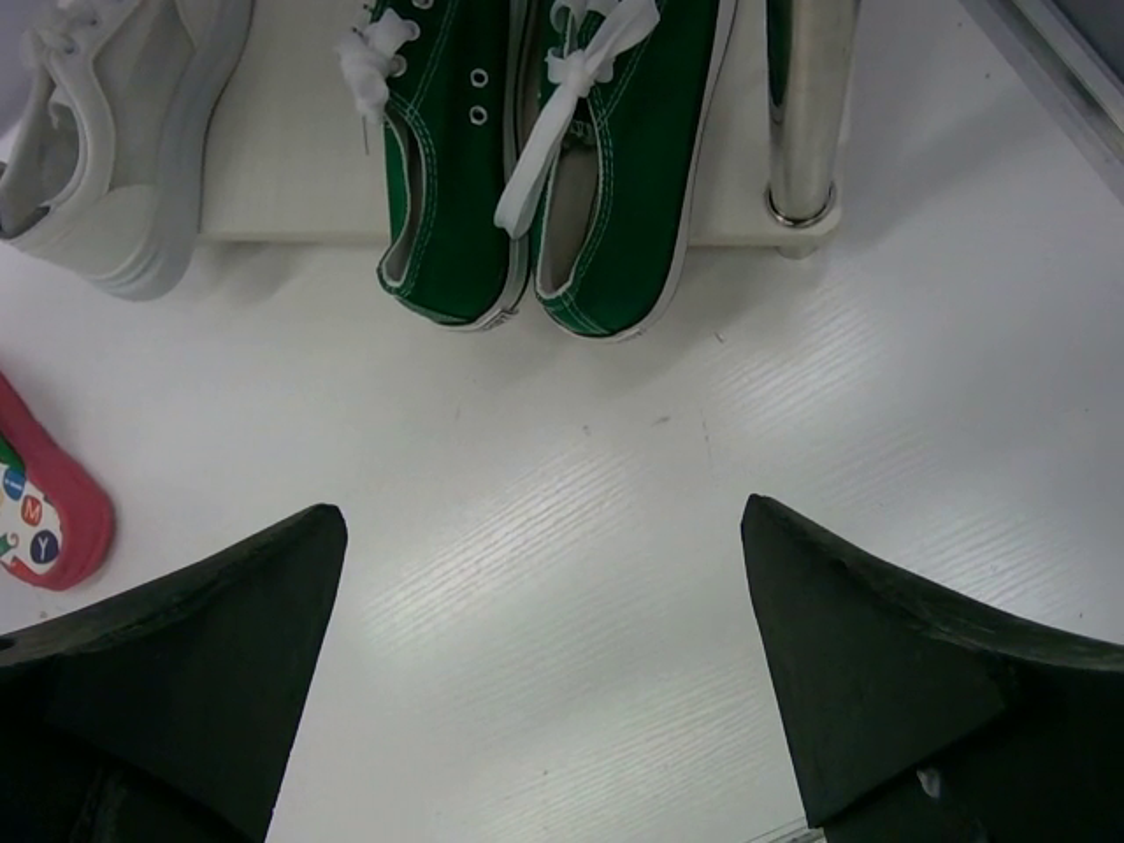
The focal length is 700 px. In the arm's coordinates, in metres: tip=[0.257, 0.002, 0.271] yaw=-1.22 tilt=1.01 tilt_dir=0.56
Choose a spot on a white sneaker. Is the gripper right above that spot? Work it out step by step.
White sneaker: at (102, 176)
Spot straight below the gripper: (698, 504)
Offset right in the picture: about -0.278 m
Offset up in the picture: about 0.170 m
Picture right, in the arm's axes = (cos(yaw), sin(yaw)) = (cos(-1.22), sin(-1.22)) = (0.344, -0.939)
Picture up, in the arm's axes = (-sin(yaw), cos(yaw)) = (0.939, 0.344)
Move = offset right * picture right + offset up * picture up = -0.278 * (0.344, -0.939) + 0.170 * (0.939, 0.344) = (0.064, 0.320) m
New position = tip + move = (0.257, 0.002) + (0.064, 0.320) = (0.321, 0.322) m
Distance to move = sqrt(0.064^2 + 0.320^2) = 0.326 m
Lined up (within 0.02 m)? 0.326 >= 0.02, so no
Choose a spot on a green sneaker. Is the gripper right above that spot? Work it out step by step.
Green sneaker: at (603, 183)
Spot straight below the gripper: (698, 504)
Offset right in the picture: about -0.018 m
Offset up in the picture: about 0.133 m
Picture right, in the arm's axes = (cos(yaw), sin(yaw)) = (cos(-1.22), sin(-1.22)) = (0.344, -0.939)
Picture up, in the arm's axes = (-sin(yaw), cos(yaw)) = (0.939, 0.344)
Move = offset right * picture right + offset up * picture up = -0.018 * (0.344, -0.939) + 0.133 * (0.939, 0.344) = (0.119, 0.063) m
New position = tip + move = (0.257, 0.002) + (0.119, 0.063) = (0.376, 0.065) m
Distance to move = sqrt(0.119^2 + 0.063^2) = 0.135 m
Lined up (within 0.02 m)? 0.135 >= 0.02, so no
